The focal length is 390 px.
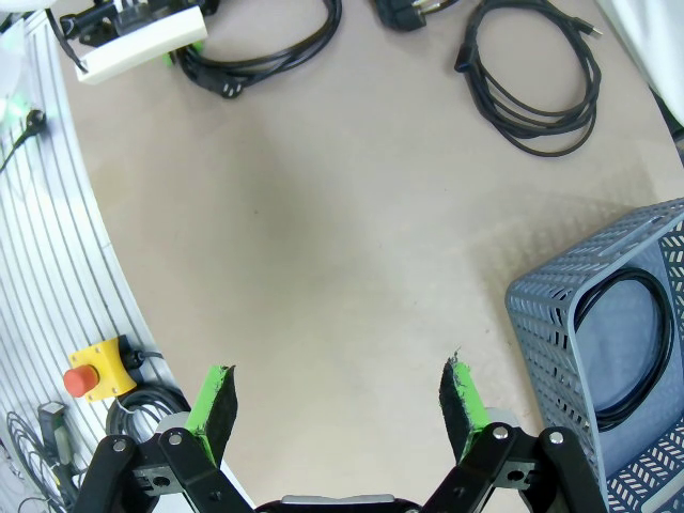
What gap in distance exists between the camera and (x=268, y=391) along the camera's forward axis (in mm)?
330

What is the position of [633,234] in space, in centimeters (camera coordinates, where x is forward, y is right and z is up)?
(23.2, 22.1, 2.4)

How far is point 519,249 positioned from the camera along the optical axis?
32.0 centimetres

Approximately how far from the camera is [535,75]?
0.311 metres

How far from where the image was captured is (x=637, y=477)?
296 mm

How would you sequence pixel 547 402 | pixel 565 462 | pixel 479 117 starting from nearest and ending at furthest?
pixel 565 462 → pixel 547 402 → pixel 479 117

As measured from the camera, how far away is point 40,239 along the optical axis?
470 mm

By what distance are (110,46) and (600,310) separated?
0.439m

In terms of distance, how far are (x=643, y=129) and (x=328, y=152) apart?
34.8 cm

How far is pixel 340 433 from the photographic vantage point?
1.087ft

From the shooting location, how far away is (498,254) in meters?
0.321

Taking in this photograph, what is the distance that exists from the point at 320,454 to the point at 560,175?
0.346 m

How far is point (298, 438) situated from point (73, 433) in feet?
1.456

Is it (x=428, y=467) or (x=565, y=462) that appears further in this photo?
(x=428, y=467)

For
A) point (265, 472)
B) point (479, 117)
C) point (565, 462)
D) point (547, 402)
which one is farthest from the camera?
point (265, 472)

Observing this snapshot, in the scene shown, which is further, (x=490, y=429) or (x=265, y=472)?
(x=265, y=472)

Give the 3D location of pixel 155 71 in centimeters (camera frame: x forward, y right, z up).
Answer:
(31.6, -18.2, 19.2)

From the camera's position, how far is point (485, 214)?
0.319 meters

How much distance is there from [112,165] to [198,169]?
0.096 metres

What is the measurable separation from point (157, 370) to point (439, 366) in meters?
0.375

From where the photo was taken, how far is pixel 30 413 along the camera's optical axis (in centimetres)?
48.3

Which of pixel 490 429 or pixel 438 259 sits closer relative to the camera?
pixel 490 429

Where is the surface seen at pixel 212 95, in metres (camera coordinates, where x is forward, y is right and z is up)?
(0.317, -0.118, 0.156)
